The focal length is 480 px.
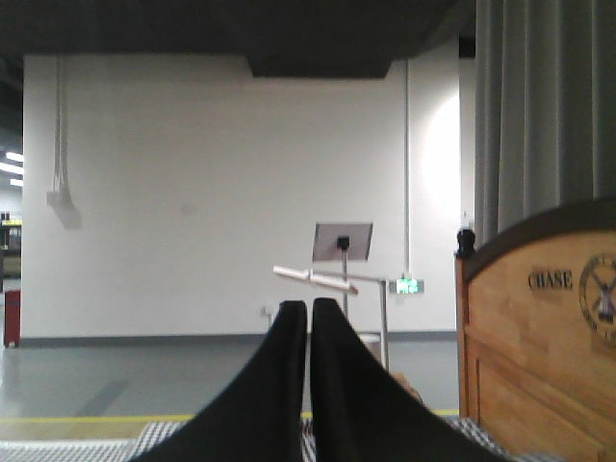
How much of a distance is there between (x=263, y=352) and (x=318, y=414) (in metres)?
0.023

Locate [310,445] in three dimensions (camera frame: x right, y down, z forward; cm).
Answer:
(-0.3, 58.9, 123.2)

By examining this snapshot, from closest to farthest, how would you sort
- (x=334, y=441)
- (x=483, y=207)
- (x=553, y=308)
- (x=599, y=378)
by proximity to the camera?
1. (x=334, y=441)
2. (x=599, y=378)
3. (x=553, y=308)
4. (x=483, y=207)

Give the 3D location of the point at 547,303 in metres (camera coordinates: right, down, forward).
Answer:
(0.524, 0.194, 1.070)

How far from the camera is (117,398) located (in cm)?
325.5

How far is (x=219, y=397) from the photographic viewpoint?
73mm

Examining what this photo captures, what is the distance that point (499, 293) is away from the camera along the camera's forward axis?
51.48 inches

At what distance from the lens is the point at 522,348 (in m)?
1.165

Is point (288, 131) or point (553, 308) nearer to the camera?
point (553, 308)

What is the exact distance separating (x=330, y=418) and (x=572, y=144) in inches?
49.67

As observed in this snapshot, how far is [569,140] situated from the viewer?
3.817ft

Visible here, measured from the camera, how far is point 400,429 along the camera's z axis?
0.063m

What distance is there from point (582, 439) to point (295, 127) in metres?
4.046

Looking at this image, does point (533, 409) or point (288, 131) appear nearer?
point (533, 409)

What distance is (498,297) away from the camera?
1313mm

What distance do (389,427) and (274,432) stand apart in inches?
0.59

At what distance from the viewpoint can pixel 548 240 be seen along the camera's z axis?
107.2cm

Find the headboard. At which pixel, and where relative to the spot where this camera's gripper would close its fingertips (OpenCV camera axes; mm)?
(540, 337), offset (518, 244, 970)
